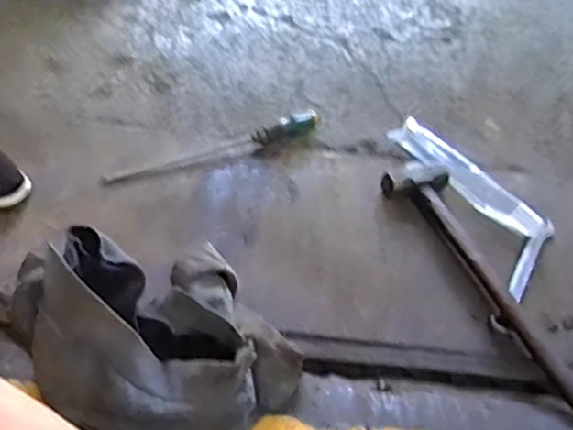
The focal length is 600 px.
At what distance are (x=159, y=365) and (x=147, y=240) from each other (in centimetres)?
27.2

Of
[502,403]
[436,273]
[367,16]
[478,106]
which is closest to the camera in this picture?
[502,403]

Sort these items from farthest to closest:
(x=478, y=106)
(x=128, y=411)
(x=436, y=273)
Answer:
(x=478, y=106) → (x=436, y=273) → (x=128, y=411)

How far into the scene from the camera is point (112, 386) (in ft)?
1.938

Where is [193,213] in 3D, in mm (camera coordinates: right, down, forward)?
(-136, -3, 869)

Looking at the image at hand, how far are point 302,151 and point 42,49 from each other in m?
0.524

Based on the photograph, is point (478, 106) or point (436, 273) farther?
point (478, 106)

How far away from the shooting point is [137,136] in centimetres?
99.5

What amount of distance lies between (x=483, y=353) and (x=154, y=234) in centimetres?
47.3

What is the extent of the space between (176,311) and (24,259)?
0.280 metres

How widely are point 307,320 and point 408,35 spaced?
0.726m

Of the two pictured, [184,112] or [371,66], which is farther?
[371,66]

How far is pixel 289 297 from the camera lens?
2.712 ft

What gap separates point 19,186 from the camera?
844mm

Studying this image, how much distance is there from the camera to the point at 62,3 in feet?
3.901

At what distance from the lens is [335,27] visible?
4.135 feet

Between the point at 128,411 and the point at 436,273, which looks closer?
the point at 128,411

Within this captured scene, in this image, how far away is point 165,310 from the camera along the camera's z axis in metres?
0.646

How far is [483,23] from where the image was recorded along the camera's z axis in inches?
52.65

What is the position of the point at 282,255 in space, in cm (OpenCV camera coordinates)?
(-0.6, 5.9, 87.2)

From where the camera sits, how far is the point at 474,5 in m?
1.376

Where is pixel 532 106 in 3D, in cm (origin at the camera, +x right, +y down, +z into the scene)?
(45.4, -20.0, 118.2)

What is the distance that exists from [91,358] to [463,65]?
95.1 centimetres
